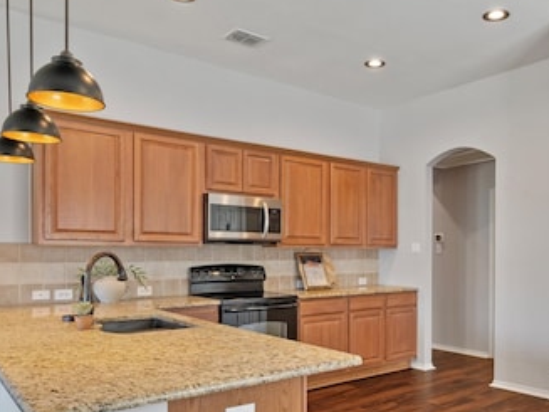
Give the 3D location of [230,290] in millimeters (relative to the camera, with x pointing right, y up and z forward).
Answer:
(-377, -781, 4672)

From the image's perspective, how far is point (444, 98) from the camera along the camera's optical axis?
17.4ft

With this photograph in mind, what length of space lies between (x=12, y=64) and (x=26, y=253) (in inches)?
53.8

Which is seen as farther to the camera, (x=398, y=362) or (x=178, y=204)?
(x=398, y=362)

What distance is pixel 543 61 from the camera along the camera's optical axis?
4331 mm

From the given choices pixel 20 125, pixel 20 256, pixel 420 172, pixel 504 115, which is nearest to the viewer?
pixel 20 125

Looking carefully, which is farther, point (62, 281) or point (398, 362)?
point (398, 362)

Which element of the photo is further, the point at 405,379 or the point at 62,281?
the point at 405,379

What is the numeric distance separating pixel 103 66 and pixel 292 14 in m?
1.62

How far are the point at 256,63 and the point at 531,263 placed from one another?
3.12 meters

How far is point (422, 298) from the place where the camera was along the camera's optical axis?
535 cm

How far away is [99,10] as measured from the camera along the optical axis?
395cm

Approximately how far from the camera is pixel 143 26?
4.16m

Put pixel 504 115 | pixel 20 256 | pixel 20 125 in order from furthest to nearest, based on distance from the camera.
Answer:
pixel 504 115, pixel 20 256, pixel 20 125

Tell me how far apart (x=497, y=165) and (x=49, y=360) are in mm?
4220

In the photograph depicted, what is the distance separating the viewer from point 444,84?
201 inches

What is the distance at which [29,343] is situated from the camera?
2.15 m

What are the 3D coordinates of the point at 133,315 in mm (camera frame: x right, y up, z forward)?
(-781, -629, 2958)

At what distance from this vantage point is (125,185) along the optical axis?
4.02m

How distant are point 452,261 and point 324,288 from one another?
217 centimetres

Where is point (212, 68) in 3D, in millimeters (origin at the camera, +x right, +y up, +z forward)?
(-534, 1250, 4918)

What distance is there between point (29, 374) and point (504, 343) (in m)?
4.13

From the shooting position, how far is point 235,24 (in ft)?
13.3
